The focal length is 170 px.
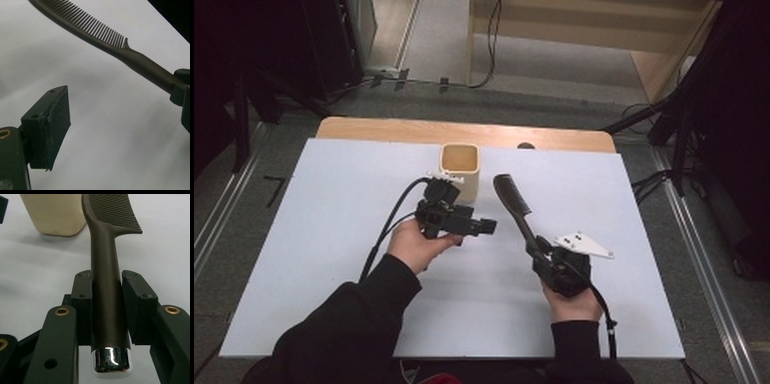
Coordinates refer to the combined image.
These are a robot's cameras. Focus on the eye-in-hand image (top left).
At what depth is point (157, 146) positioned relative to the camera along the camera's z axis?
22.8 centimetres

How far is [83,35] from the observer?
161mm

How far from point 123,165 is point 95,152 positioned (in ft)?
0.123

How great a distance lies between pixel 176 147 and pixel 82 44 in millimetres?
205

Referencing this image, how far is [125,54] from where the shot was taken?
163mm

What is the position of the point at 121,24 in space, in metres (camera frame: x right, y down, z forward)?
(0.051, -0.135, 0.325)

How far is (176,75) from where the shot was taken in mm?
173

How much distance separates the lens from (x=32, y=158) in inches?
2.81

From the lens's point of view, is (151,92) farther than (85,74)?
Yes

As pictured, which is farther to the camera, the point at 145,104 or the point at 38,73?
the point at 145,104

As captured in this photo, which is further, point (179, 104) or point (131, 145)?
point (131, 145)

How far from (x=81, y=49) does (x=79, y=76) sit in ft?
0.157

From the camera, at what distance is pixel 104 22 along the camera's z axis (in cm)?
30.6

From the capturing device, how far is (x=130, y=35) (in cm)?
31.8

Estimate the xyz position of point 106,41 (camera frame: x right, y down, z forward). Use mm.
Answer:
(11, -51, 163)

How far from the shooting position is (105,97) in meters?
0.233

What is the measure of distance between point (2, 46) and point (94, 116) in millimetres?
136

